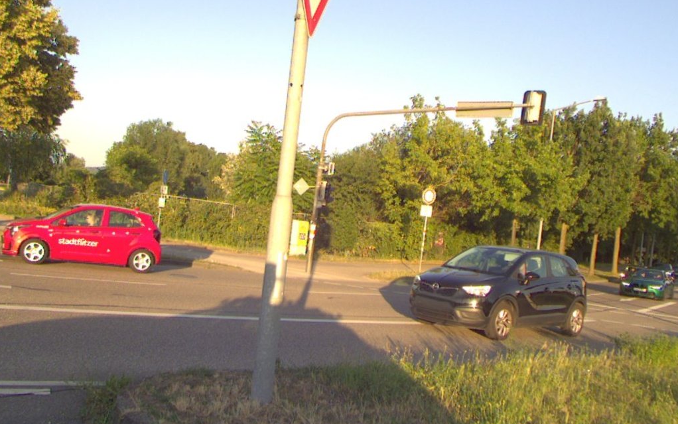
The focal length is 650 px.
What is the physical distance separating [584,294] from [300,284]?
778 centimetres

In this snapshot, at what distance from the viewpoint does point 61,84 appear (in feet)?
71.4

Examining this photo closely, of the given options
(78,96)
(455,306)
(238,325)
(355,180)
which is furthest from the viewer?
(355,180)

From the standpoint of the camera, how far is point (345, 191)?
3269 cm

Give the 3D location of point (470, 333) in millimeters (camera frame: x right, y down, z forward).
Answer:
(2340, 2097, 11827)

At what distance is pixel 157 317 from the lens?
9161 mm

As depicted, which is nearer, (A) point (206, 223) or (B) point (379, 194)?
(A) point (206, 223)

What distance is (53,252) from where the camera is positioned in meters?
14.3

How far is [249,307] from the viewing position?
11.8 meters

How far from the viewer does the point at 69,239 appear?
47.6 feet

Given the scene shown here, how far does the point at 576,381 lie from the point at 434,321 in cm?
562

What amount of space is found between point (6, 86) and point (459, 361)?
15.8 meters

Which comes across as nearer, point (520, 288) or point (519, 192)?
point (520, 288)

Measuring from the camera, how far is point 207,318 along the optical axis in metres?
9.81

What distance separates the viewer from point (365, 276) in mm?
24274

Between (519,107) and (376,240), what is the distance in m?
16.2

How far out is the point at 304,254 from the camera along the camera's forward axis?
27.5 meters

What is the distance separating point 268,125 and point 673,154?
4042 cm

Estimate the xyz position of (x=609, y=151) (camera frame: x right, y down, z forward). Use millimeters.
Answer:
(16223, -3470, 40495)

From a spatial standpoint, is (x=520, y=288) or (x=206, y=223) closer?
(x=520, y=288)

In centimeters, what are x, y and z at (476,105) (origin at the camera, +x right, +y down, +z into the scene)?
(409, -305, 1992)

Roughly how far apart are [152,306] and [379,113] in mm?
12722

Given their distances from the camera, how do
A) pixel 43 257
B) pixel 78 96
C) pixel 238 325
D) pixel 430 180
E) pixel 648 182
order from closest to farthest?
1. pixel 238 325
2. pixel 43 257
3. pixel 78 96
4. pixel 430 180
5. pixel 648 182
